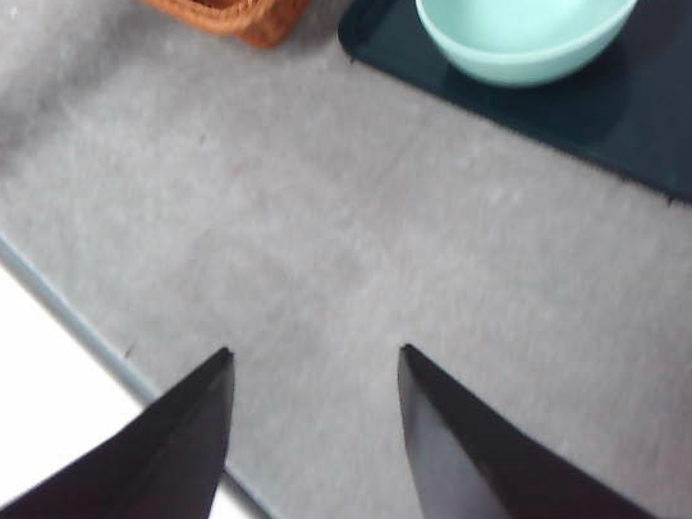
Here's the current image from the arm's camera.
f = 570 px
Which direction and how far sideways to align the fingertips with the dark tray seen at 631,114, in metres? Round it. right: 0.18 metres
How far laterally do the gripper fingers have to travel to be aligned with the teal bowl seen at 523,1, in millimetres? right: 134 millimetres
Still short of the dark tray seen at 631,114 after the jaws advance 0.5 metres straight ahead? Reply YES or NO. NO
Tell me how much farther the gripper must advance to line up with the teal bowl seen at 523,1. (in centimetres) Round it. 29 centimetres
